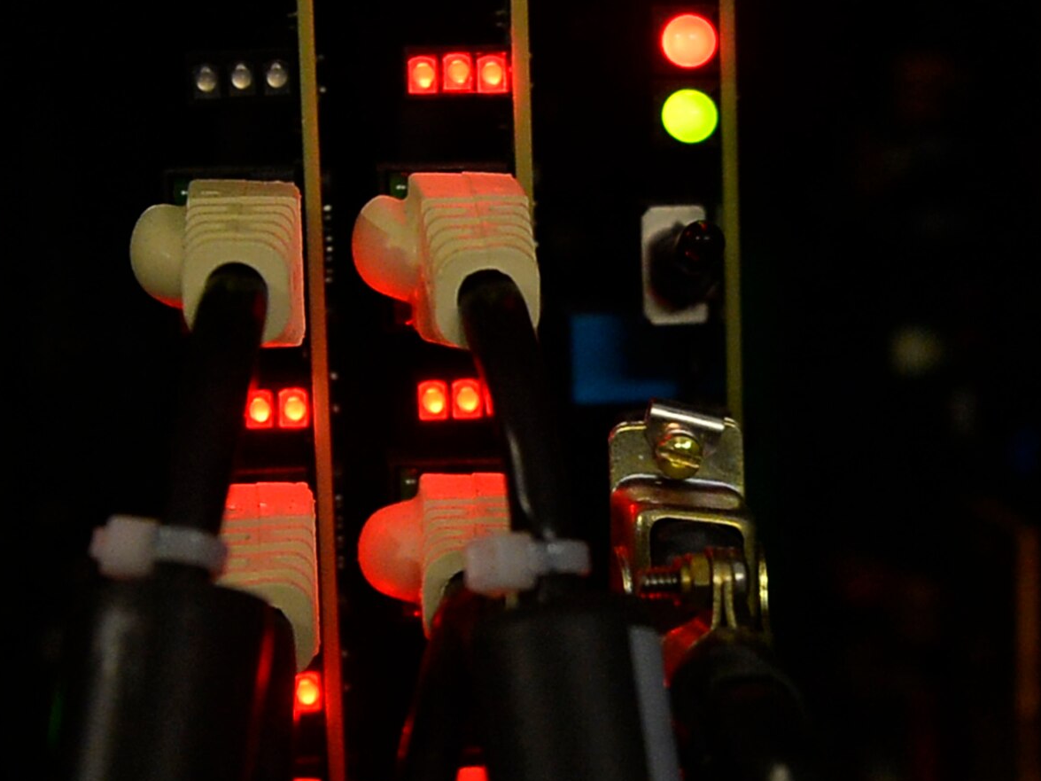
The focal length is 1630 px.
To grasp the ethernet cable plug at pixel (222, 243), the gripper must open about 1.7 cm.
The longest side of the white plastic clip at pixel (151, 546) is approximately 1.2 cm.
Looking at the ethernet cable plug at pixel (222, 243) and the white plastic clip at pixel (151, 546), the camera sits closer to the white plastic clip.
